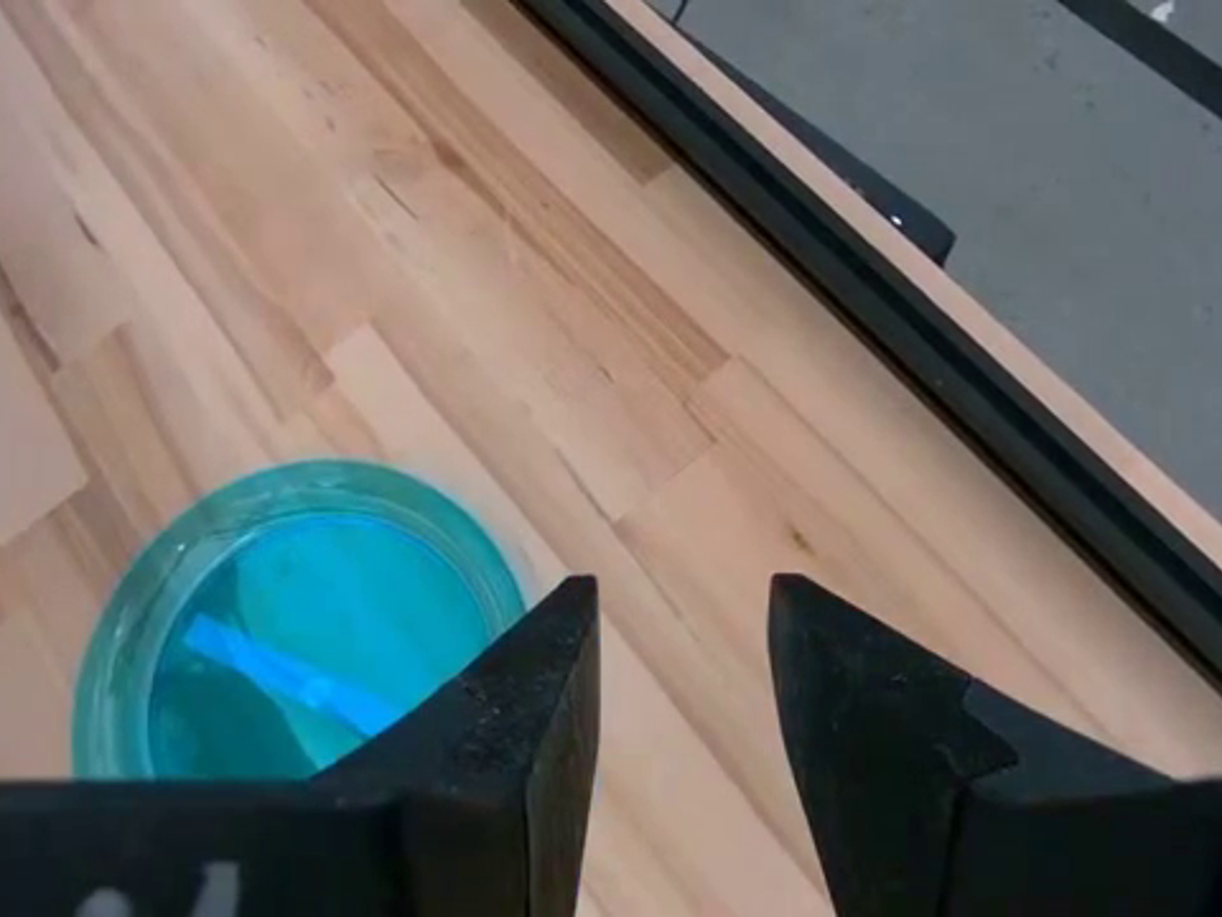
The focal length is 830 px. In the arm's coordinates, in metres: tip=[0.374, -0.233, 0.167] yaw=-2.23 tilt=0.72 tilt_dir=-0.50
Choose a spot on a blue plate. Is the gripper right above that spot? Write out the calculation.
Blue plate: pixel (319, 594)
Going straight down, the gripper lands at: (720, 698)
Gap right in the image ≈ -0.137 m
Gap up in the image ≈ 0.035 m
Image right, in the arm's axes = (cos(yaw), sin(yaw)) = (cos(-2.23), sin(-2.23)) = (-0.612, -0.790)
Image up, in the arm's axes = (-sin(yaw), cos(yaw)) = (0.790, -0.612)
Move = gap right × image right + gap up × image up = -0.137 × (-0.612, -0.790) + 0.035 × (0.790, -0.612) = (0.111, 0.087) m
Target = tip + move = (0.374, -0.233) + (0.111, 0.087) = (0.485, -0.146) m
Length of the move = √(0.111² + 0.087²) = 0.141 m
Lined up (within 0.02 m)? 0.141 ≥ 0.02, so no
